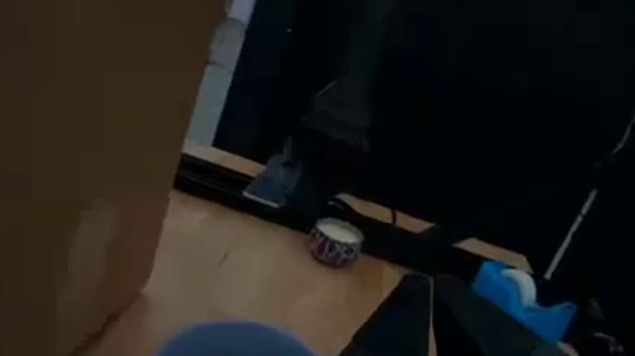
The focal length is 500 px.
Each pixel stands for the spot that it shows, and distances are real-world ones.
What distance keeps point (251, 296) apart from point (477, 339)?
426 mm

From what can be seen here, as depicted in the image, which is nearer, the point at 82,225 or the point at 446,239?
the point at 82,225

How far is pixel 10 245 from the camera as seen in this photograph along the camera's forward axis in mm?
230

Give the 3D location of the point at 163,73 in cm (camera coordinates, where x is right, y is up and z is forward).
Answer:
(-8.6, 5.9, 30.3)

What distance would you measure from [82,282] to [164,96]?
0.393ft

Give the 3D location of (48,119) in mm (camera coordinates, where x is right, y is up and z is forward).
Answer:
(-109, 23, 222)

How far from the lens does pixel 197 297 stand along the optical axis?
0.454m

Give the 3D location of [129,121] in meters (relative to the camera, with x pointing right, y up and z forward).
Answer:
(-0.099, 0.029, 0.284)

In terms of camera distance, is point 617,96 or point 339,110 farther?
point 617,96

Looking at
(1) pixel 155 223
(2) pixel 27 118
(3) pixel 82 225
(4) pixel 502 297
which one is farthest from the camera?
(4) pixel 502 297

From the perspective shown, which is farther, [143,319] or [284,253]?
[284,253]

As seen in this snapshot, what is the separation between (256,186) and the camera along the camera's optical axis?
0.658 metres

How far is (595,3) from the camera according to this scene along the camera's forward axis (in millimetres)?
883

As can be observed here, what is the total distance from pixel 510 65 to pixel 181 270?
0.738 meters

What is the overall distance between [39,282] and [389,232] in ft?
1.501

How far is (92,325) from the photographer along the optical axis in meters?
0.353

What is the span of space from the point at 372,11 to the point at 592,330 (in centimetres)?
49.2

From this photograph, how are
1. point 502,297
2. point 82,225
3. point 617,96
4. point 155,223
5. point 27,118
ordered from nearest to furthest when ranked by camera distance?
1. point 27,118
2. point 82,225
3. point 155,223
4. point 502,297
5. point 617,96

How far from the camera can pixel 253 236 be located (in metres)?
0.589

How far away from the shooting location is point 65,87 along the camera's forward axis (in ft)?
0.734

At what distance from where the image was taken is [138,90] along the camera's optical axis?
0.283 meters

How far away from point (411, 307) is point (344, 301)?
0.447 meters

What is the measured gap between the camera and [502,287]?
1.815 feet
